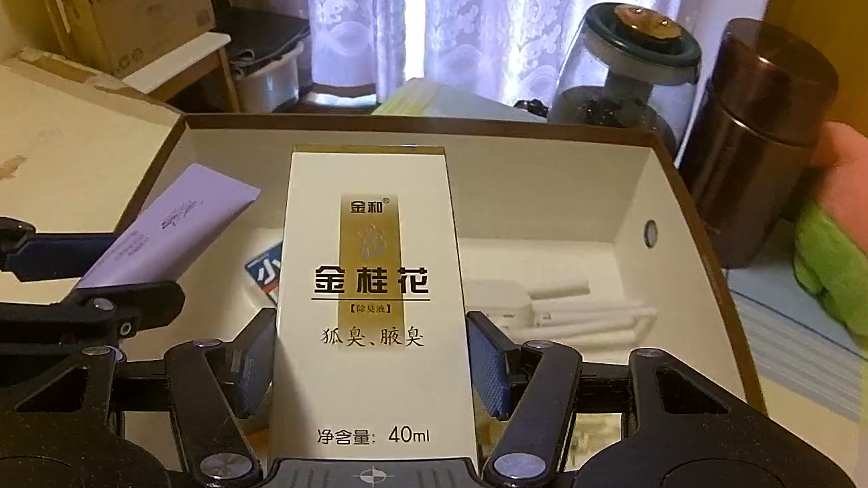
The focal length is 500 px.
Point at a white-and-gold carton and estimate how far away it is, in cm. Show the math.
Pixel: (372, 308)
Edges: (279, 300), (463, 306)
Size in pixels = √((463 − 279)² + (306 − 300)²) = 184 px
True size ≈ 5.1 cm
Distance = focal length × true size / size in pixels = 500 × 5.1 / 184 = 13.9 cm
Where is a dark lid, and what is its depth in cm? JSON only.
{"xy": [606, 29], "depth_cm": 33.8}
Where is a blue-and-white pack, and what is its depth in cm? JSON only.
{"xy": [263, 271], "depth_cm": 34.1}
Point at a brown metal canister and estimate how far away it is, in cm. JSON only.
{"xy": [766, 140], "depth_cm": 28.8}
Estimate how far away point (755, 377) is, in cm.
18.0
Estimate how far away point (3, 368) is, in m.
0.09
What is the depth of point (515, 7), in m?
1.30
